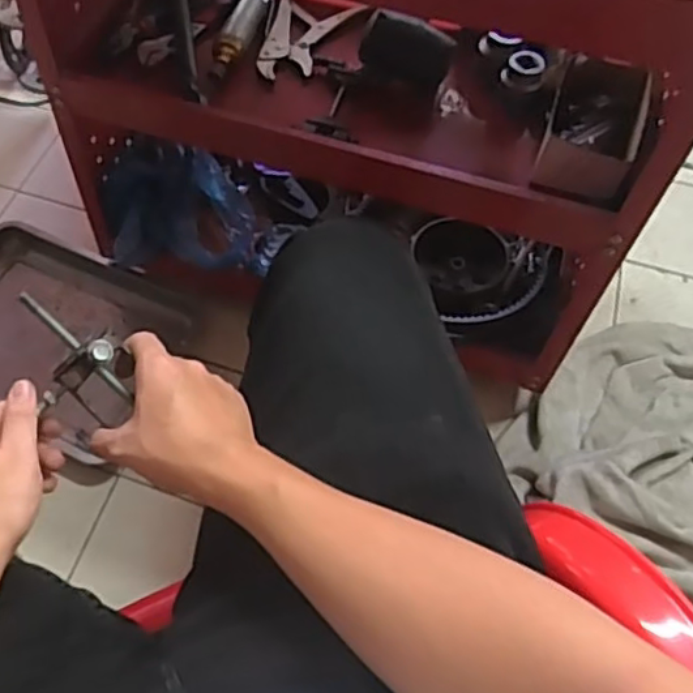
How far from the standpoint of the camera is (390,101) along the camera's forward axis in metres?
0.873

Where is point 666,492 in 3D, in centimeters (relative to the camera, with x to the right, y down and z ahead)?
(37.7, 17.1, 96.7)

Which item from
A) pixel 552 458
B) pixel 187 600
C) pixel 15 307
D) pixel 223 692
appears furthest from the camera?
pixel 15 307

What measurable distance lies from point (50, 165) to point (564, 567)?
3.520ft

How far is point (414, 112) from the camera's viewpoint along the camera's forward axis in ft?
2.859

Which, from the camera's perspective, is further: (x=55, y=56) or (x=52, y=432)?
(x=55, y=56)

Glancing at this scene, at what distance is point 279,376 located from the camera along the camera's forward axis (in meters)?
0.510

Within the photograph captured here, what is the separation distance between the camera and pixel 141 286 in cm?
111.9

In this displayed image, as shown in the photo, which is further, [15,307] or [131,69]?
[15,307]

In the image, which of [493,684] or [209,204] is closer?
[493,684]

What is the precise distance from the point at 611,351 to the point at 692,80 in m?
0.547

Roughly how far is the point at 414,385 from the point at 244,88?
539mm

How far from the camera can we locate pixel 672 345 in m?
1.122

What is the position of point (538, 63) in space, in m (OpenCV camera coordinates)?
(0.209, -0.314, 0.837)

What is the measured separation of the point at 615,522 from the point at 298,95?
608mm

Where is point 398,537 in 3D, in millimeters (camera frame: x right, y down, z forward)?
(25, 95, 393)

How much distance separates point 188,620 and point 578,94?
67.2 centimetres

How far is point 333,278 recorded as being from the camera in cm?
53.4

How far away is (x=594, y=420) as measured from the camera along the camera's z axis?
1054mm

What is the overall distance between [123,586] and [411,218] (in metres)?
0.621

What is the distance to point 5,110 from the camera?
126.2 cm

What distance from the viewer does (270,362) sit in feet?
1.725

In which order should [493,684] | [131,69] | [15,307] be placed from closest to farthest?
1. [493,684]
2. [131,69]
3. [15,307]
